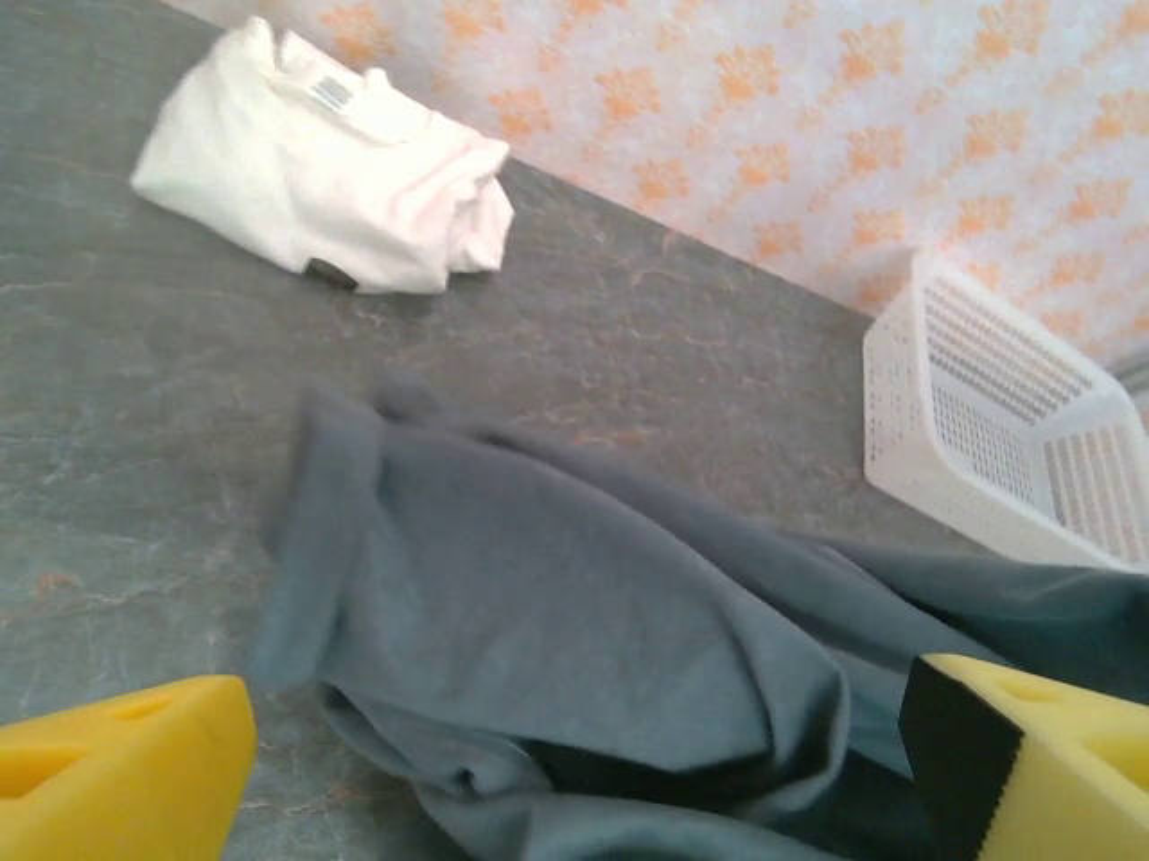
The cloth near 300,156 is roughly 16 centimetres across.
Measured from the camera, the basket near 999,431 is 82 centimetres away.
